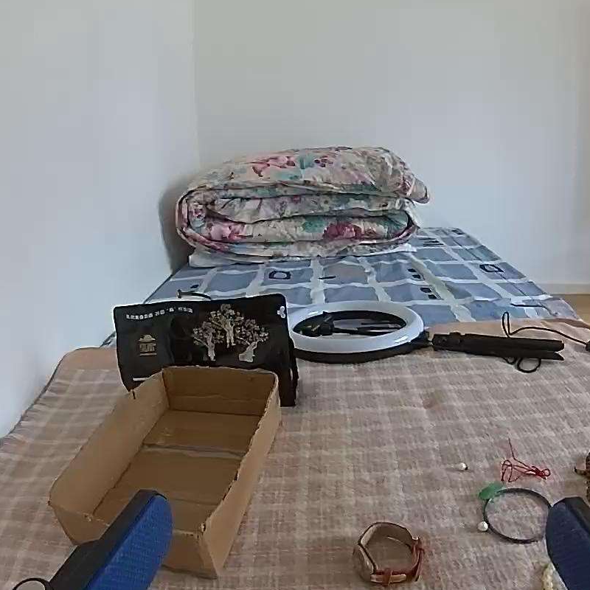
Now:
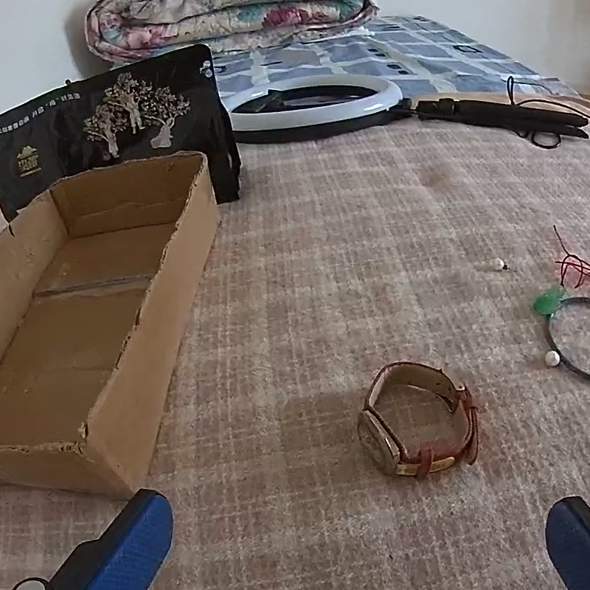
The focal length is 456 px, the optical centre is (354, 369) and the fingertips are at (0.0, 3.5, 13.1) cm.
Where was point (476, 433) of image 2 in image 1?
[420, 563]
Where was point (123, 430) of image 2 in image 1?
[218, 536]
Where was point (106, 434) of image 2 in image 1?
[211, 535]
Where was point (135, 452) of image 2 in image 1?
[220, 551]
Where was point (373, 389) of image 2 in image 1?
[364, 535]
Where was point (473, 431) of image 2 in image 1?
[418, 561]
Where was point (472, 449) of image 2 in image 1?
[417, 572]
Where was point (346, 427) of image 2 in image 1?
[346, 555]
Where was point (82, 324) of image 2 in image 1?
[181, 472]
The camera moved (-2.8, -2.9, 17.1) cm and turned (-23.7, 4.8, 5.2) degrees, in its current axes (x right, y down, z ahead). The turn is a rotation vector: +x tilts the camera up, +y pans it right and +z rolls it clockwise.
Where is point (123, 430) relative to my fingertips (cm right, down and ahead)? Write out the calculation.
Match in image 1: (218, 536)
Lens distortion: too large to triangulate
Depth ≈ 19.0 cm
Right of the camera ≈ -10.7 cm
Down from the camera ≈ 2.8 cm
From the fingertips = (right, down, depth) - fingertips = (-10.7, 2.8, 19.0) - (0.0, 3.5, 13.1) = (-10.7, -0.7, 5.9) cm
If I closed now, would that point be between the fingertips? no
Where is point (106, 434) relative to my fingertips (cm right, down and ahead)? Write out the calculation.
Match in image 1: (211, 535)
Lens distortion: too large to triangulate
Depth ≈ 17.4 cm
Right of the camera ≈ -10.7 cm
Down from the camera ≈ 2.8 cm
From the fingertips = (right, down, depth) - fingertips = (-10.7, 2.8, 17.4) - (0.0, 3.5, 13.1) = (-10.7, -0.7, 4.3) cm
If I closed now, would that point be between the fingertips? no
